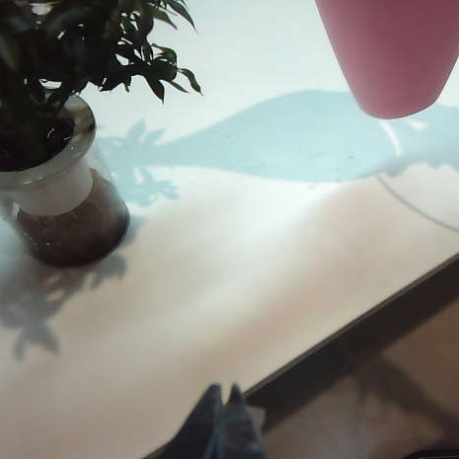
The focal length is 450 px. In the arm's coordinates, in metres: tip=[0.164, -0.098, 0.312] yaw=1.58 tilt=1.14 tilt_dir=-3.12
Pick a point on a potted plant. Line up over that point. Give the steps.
Potted plant: at (26, 46)
Spot straight below the gripper: below the picture
Offset right in the picture ≈ -0.153 m
Offset up in the picture ≈ 0.236 m
Picture right, in the arm's axes = (cos(yaw), sin(yaw)) = (cos(1.58), sin(1.58)) = (-0.009, 1.000)
Picture up, in the arm's axes = (-sin(yaw), cos(yaw)) = (-1.000, -0.009)
Move = offset right × picture right + offset up × picture up = -0.153 × (-0.009, 1.000) + 0.236 × (-1.000, -0.009) = (-0.235, -0.155) m
Goal = tip + move = (0.164, -0.098) + (-0.235, -0.155) = (-0.071, -0.253) m
Distance to move = √((-0.235)² + (-0.155)²) = 0.282 m
Lined up before moving (within 0.02 m)? 0.282 ≥ 0.02, so no
